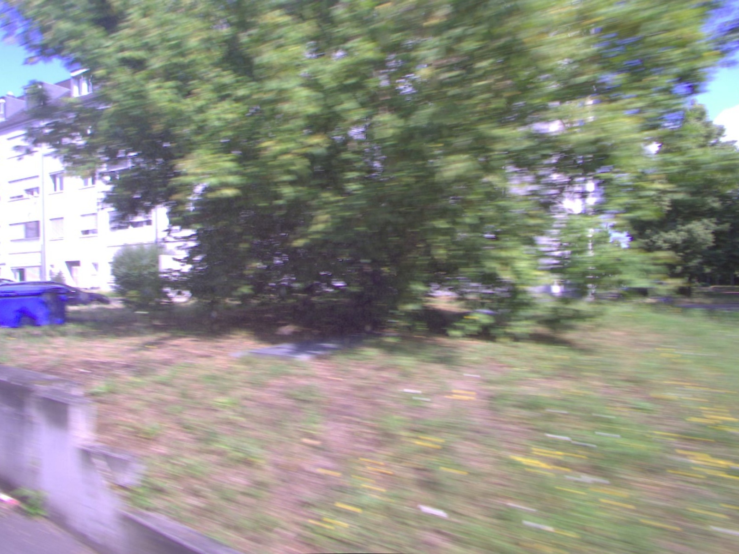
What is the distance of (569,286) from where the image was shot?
4.96 m

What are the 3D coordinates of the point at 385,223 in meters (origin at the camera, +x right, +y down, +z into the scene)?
(0.17, -0.54, 4.86)

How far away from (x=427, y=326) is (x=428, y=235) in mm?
1231

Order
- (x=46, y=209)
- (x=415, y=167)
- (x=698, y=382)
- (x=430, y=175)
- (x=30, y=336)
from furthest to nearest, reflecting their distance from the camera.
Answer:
(x=46, y=209) > (x=30, y=336) > (x=698, y=382) > (x=430, y=175) > (x=415, y=167)

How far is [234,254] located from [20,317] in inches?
197

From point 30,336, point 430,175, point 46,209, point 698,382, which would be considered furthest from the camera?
point 46,209

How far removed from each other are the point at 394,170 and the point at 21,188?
3921 cm

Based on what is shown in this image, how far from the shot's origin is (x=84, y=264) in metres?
29.1

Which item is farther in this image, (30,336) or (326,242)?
(30,336)

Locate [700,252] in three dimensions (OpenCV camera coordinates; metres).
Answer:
(21.75, -1.55, 30.73)

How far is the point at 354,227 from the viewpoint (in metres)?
4.37

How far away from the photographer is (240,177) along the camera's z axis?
14.2 feet

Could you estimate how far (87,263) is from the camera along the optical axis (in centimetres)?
2904

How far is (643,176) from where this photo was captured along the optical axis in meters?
5.76

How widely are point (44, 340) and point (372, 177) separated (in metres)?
4.27

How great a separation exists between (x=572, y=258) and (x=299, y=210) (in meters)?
3.17

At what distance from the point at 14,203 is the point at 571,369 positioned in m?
40.7

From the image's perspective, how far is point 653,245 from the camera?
31.1 m

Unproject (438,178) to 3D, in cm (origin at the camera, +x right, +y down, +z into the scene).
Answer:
(56, -77, 375)

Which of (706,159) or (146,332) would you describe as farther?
(146,332)

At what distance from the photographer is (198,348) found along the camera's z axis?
4.87 m

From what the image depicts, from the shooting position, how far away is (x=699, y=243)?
96.6 feet

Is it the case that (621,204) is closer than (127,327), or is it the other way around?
(621,204)
